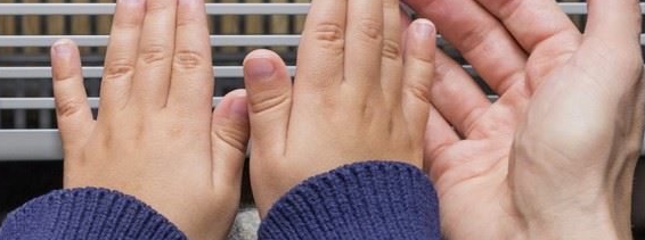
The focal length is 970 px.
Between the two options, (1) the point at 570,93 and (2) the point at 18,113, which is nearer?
(1) the point at 570,93

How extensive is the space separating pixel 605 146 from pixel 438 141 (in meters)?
0.12

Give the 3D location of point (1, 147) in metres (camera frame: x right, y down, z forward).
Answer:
(-0.20, 0.02, 0.58)

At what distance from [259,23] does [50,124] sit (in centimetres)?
17

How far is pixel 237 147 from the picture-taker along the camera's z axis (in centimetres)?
62

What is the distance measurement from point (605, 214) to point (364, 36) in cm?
18

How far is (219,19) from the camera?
70cm

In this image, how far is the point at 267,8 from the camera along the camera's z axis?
574 mm

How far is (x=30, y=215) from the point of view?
23.3 inches

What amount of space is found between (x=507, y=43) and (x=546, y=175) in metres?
0.10

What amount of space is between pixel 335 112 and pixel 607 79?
0.16m

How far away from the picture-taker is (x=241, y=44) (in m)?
0.59

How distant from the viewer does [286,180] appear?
0.60 meters

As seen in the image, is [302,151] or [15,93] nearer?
[302,151]

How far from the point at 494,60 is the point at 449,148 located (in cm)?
7

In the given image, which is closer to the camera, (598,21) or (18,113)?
(598,21)

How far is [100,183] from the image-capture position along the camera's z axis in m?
0.60

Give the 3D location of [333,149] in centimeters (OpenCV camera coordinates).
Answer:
(1, 2, 60)

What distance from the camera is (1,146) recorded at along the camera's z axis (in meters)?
0.58

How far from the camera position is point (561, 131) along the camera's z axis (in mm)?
583

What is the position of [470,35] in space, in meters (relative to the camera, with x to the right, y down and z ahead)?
(0.09, -0.05, 0.64)
